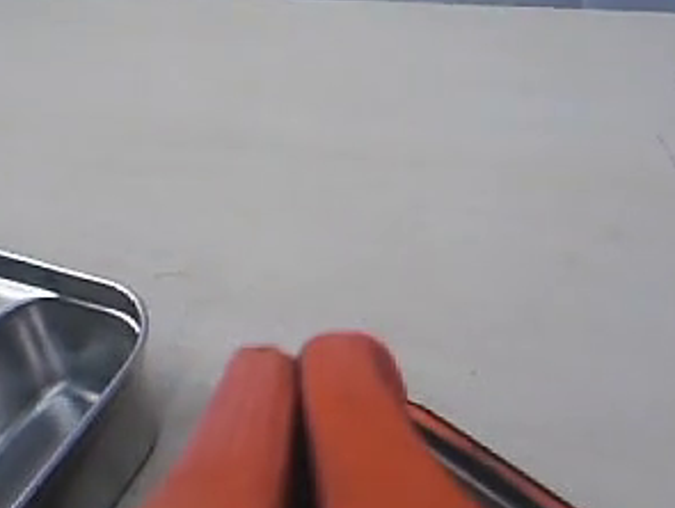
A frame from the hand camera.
Estimate the distance between the camera and pixel [509, 37].
[a] 55.0 inches [b] 27.6 inches
Answer: [b] 27.6 inches
Quick one: how much further out is pixel [369, 62] than pixel [644, 202]?
[a] 1.9 inches [b] 5.8 inches [c] 1.1 inches [d] 3.3 inches
Answer: [b] 5.8 inches
Measure how far pixel [72, 335] and pixel [232, 255] are from each other.
[a] 2.8 inches [b] 4.2 inches
Answer: [b] 4.2 inches
How far into the scene is pixel [170, 60], counting from the camera?
[a] 10.1 inches [b] 17.3 inches [c] 6.0 inches [d] 29.4 inches
Answer: [d] 29.4 inches
Give an estimate of the distance between pixel [509, 37] and pixel [369, 62].
[a] 3.5 inches [b] 1.8 inches
Answer: [a] 3.5 inches
Pixel [72, 335] nearer to the lens than pixel [232, 255]?
[a] No [b] Yes
Answer: [b] Yes
distance from camera to pixel [131, 255]?
[a] 6.3 inches [b] 12.1 inches [c] 23.2 inches
Answer: [c] 23.2 inches
